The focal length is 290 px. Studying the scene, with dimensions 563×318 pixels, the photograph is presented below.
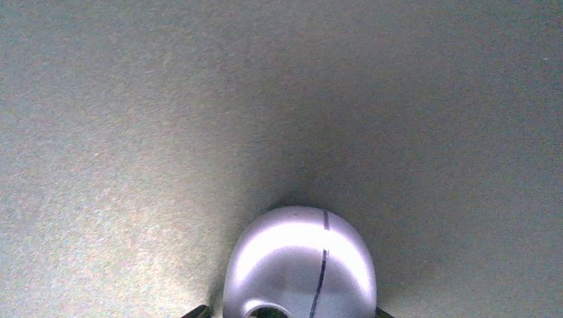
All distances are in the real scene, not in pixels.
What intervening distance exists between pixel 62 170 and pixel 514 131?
16.3 centimetres

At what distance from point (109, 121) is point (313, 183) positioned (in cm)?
7.6

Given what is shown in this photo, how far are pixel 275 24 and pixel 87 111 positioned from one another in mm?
73

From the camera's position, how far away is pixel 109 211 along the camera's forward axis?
0.107 metres

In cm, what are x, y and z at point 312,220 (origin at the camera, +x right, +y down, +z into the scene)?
(1.1, 2.0, 9.4)

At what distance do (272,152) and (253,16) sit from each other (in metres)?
0.046

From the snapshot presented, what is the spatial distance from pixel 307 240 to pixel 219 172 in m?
0.039

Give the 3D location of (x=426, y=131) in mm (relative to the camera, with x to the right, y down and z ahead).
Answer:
(52, -10, 100)

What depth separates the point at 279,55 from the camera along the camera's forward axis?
9.8 centimetres

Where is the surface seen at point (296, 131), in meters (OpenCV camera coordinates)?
(0.006, -0.010, 0.101)

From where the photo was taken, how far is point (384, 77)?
3.85 inches

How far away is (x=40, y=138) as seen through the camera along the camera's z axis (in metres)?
0.104

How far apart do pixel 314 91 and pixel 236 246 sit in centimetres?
6.0

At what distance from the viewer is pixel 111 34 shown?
0.098m

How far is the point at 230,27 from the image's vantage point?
0.097 metres

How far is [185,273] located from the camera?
0.109 meters

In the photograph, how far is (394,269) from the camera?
0.352ft

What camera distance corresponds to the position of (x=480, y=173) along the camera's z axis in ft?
0.333
